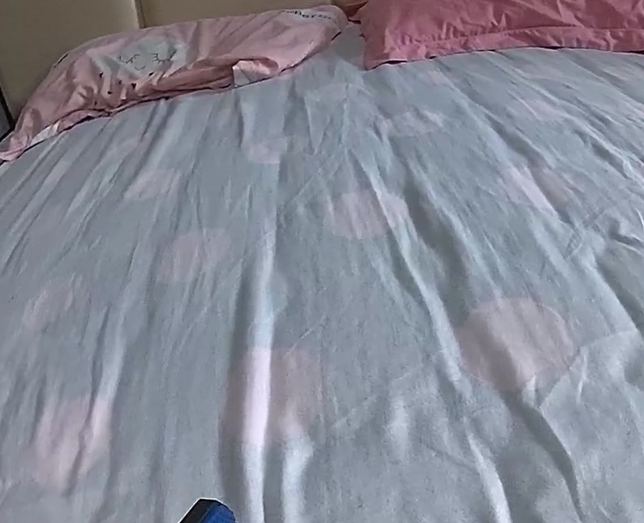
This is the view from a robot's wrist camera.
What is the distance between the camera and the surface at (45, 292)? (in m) Roughly 0.44 metres.
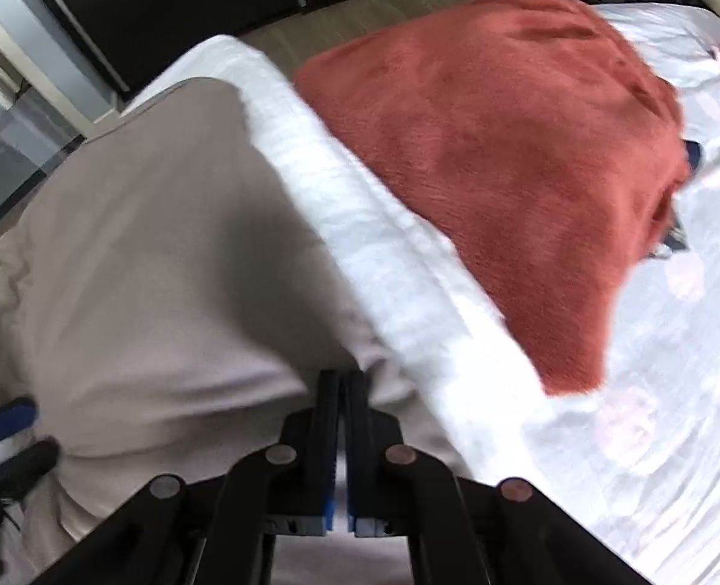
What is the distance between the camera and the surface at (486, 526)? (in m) Roughly 0.06 metres.
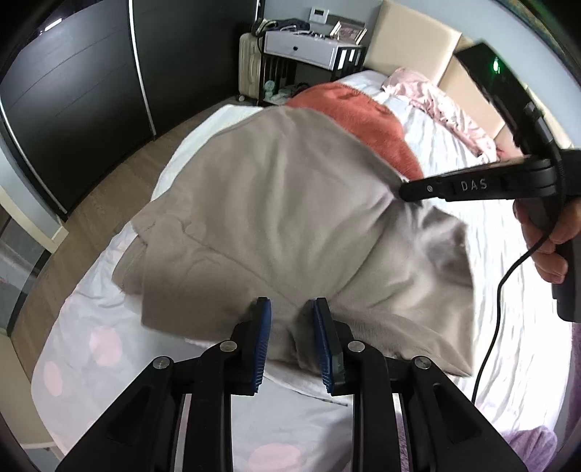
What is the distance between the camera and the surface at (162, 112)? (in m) Roughly 0.99 metres.
